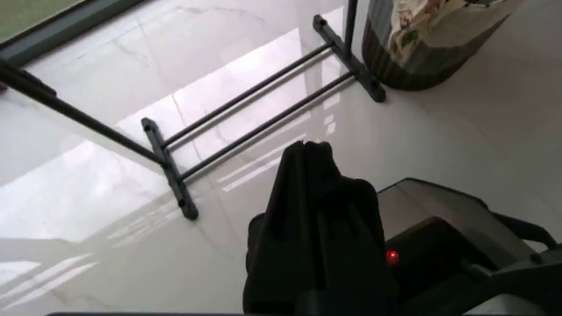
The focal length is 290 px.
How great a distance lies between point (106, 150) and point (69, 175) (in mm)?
144

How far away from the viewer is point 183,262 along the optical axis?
83.6cm

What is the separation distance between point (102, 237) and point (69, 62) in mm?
741

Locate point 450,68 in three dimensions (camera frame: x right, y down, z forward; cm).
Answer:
(48.2, -25.6, 79.5)

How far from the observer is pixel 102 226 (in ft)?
2.936

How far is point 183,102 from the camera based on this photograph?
3.378 feet

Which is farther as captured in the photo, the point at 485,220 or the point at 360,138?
the point at 360,138

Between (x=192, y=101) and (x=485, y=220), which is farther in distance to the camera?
(x=192, y=101)

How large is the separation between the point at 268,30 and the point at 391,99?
0.524 meters

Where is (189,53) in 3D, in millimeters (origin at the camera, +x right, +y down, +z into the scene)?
(-338, -404, 1092)

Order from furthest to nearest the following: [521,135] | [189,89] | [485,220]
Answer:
[189,89], [521,135], [485,220]

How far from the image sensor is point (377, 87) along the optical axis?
92.2 cm

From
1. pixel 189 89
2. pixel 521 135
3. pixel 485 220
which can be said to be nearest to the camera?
pixel 485 220

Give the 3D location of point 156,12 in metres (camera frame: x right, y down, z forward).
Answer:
(-0.497, -0.604, 1.172)

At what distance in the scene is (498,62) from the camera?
0.921 m

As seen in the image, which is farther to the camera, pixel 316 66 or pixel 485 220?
pixel 316 66

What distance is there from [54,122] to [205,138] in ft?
1.945

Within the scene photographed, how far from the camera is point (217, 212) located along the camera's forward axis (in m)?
0.880

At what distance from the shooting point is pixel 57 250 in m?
0.882

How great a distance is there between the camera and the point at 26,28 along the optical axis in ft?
3.751

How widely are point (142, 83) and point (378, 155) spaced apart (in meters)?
0.880

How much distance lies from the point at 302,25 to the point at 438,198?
794mm

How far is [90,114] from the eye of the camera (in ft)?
3.444
